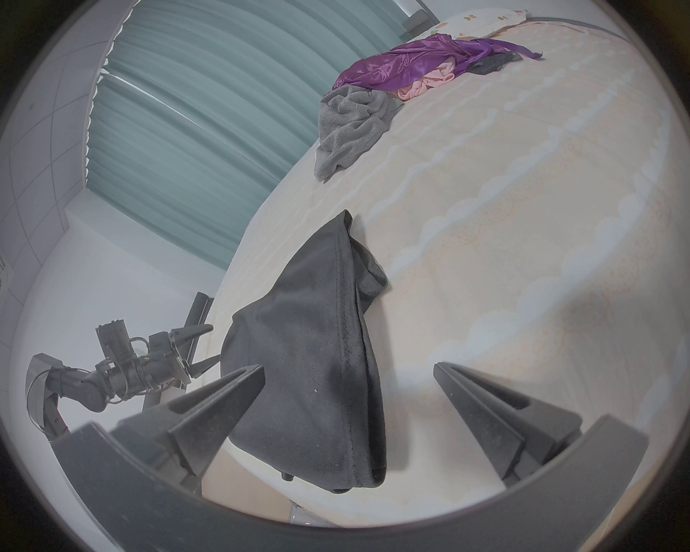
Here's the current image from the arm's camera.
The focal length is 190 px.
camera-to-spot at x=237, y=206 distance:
168.0 cm
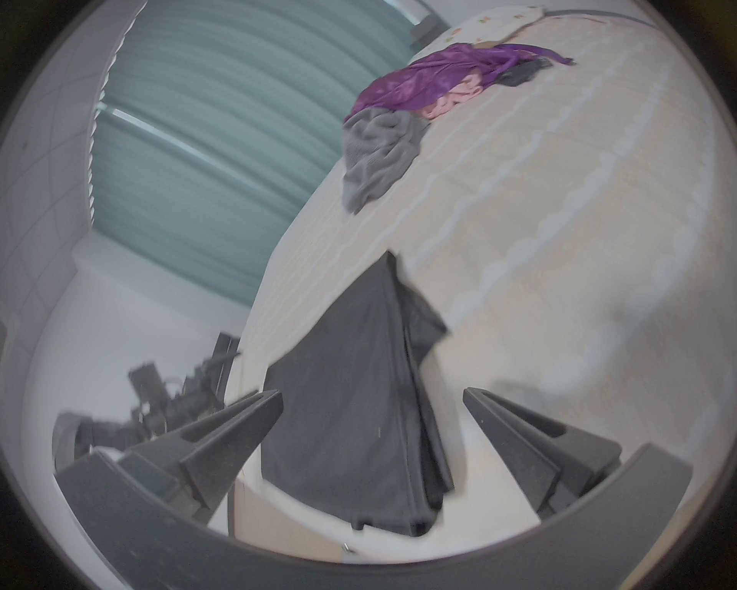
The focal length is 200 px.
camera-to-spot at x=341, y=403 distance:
17.1 cm
